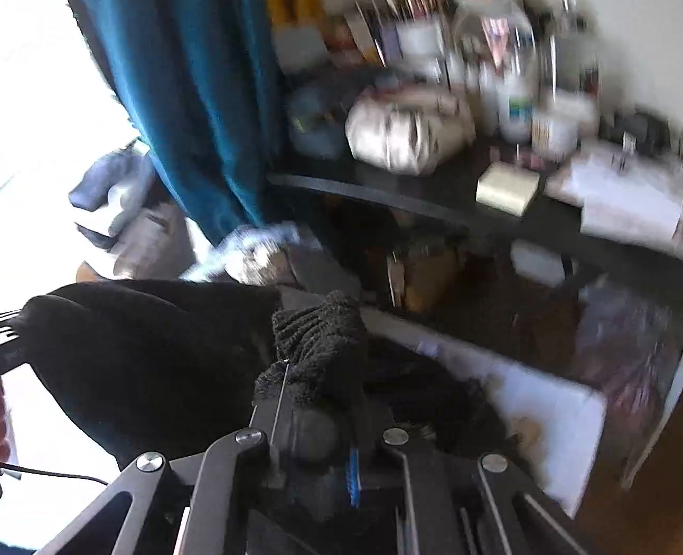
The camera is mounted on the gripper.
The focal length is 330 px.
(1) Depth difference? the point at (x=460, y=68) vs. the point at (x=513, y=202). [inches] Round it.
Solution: approx. 5in
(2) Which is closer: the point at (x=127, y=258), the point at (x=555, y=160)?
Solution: the point at (x=555, y=160)
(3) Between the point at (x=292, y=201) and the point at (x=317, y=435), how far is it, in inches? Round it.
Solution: approx. 29in
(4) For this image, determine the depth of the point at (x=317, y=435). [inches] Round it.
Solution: approx. 3in
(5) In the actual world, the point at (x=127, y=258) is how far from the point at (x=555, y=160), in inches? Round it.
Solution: approx. 38in
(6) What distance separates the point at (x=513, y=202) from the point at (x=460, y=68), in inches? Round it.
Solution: approx. 14in
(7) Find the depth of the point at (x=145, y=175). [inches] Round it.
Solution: approx. 27in
